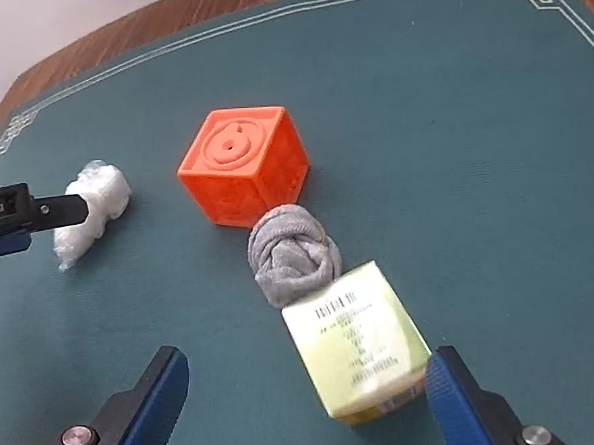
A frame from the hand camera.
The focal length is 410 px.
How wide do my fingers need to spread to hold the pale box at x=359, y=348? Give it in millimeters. 45 mm
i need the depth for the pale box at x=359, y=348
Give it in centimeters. 15.4 cm
